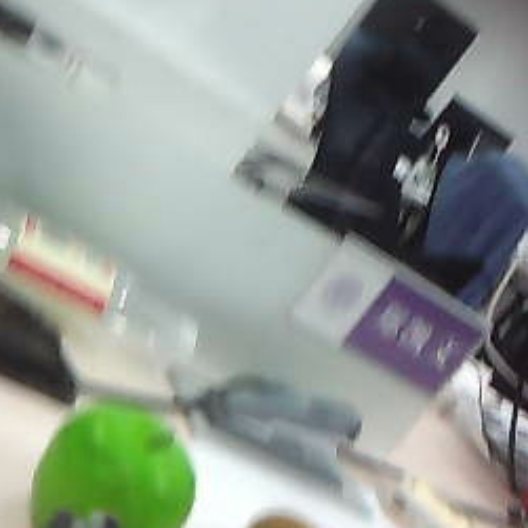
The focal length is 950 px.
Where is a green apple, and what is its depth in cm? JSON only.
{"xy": [114, 461], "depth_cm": 46.1}
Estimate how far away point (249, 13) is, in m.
0.86
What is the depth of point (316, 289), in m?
0.80
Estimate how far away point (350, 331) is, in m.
0.82
